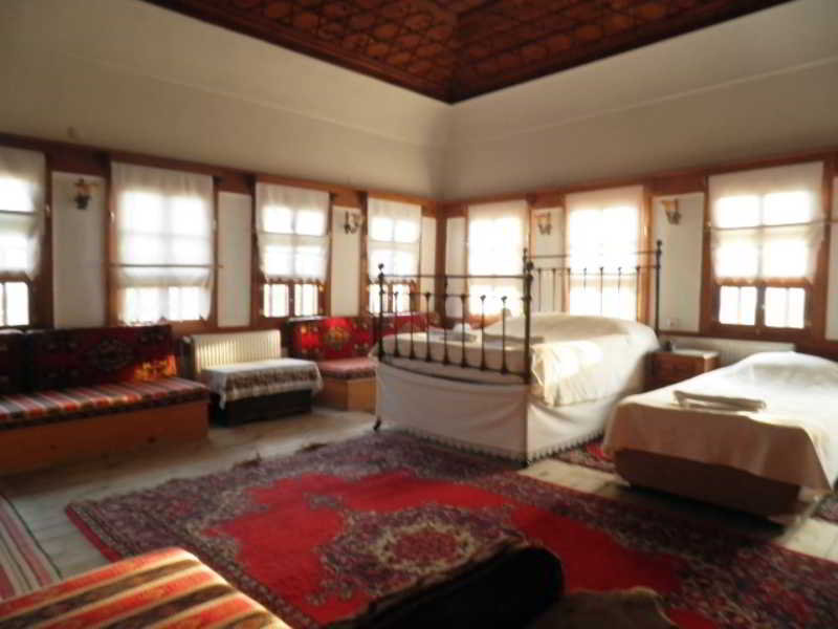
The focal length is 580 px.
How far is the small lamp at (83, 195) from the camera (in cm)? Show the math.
Edge pixels: (84, 178), (80, 210)
Physical span ≈ 25.7 cm
Span in pixels = √((84 - 80)² + (210 - 178)²) = 32 px
Distance = focal length · physical span / span in pixels = 580 · 25.7 / 32 = 465.8 cm
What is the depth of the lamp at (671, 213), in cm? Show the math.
Edge pixels: (671, 198), (675, 225)
Physical span ≈ 24.3 cm
Span in pixels = √((675 - 671)² + (225 - 198)²) = 27 px
Distance = focal length · physical span / span in pixels = 580 · 24.3 / 27 = 522.0 cm
